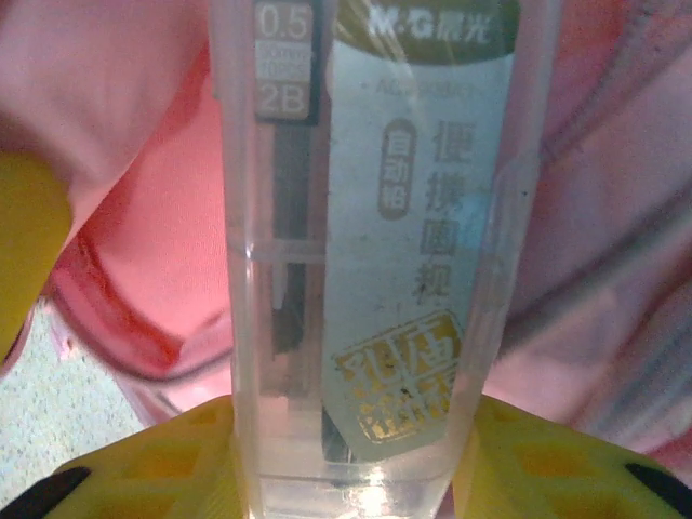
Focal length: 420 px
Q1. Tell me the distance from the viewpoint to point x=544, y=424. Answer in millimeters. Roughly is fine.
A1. 75 mm.

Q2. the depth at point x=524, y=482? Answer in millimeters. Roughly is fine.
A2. About 59 mm.

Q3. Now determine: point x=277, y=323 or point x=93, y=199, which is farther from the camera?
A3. The farther one is point x=93, y=199.

